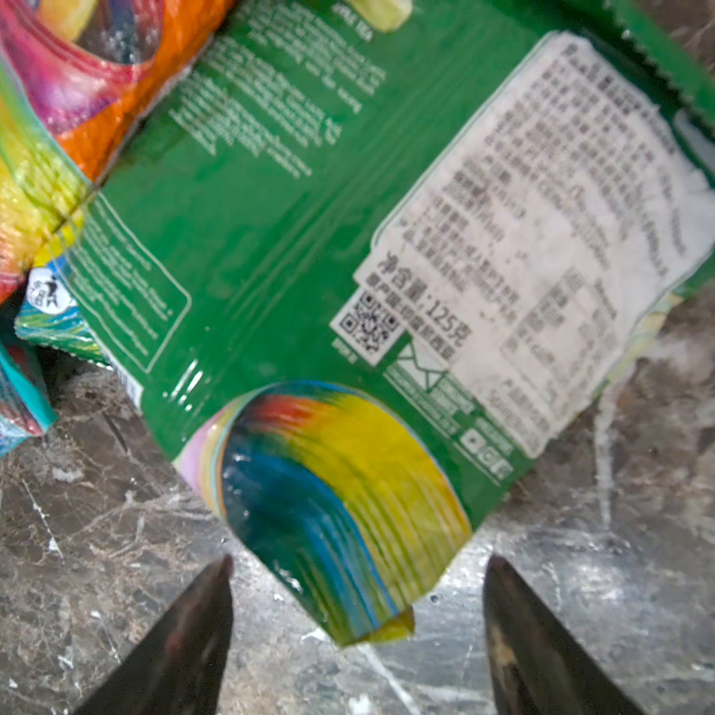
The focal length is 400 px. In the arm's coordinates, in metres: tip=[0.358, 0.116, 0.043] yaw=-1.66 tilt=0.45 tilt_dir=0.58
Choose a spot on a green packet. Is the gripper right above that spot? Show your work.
Green packet: pixel (280, 248)
Spot straight below the gripper: (352, 582)
Error right in the image ≈ -0.012 m
Error up in the image ≈ 0.071 m
Image right, in the arm's axes = (cos(yaw), sin(yaw)) = (cos(-1.66), sin(-1.66)) = (-0.089, -0.996)
Image up, in the arm's axes = (-sin(yaw), cos(yaw)) = (0.996, -0.089)
Move = error right · image right + error up · image up = -0.012 · (-0.089, -0.996) + 0.071 · (0.996, -0.089) = (0.072, 0.006) m
Target = tip + move = (0.358, 0.116) + (0.072, 0.006) = (0.430, 0.122) m
Distance to move = √(0.072² + 0.006²) = 0.072 m
Lined up (within 0.02 m)? 0.072 ≥ 0.02, so no
